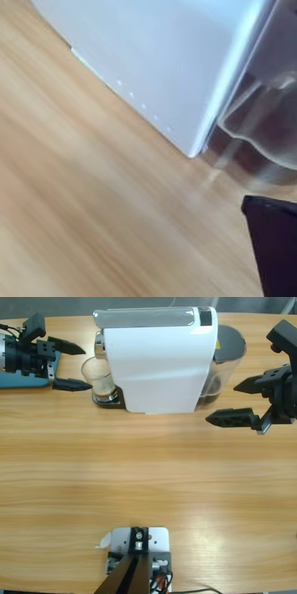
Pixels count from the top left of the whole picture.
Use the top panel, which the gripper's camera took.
depth from camera for the point at x=100, y=91
Roughly is fine. Spell it out.
two hundred ninety-six millimetres
depth from camera for the point at x=117, y=227
Roughly is fine. Spell it out.
two hundred sixty-three millimetres
depth from camera for the point at x=293, y=184
Roughly is fine. Spell it out.
two hundred fifty-three millimetres
depth from camera for the point at x=255, y=144
Roughly is fine. Spell it out.
two hundred seven millimetres
depth from camera for the point at x=184, y=143
Roughly is fine. Spell it out.
two hundred sixty-three millimetres
depth from camera for the point at x=26, y=81
Roughly is fine. Spell it out.
two hundred ninety-seven millimetres
Depth of the point at x=64, y=78 from the viewer? Roughly is fine. Spell it out.
two hundred ninety-eight millimetres
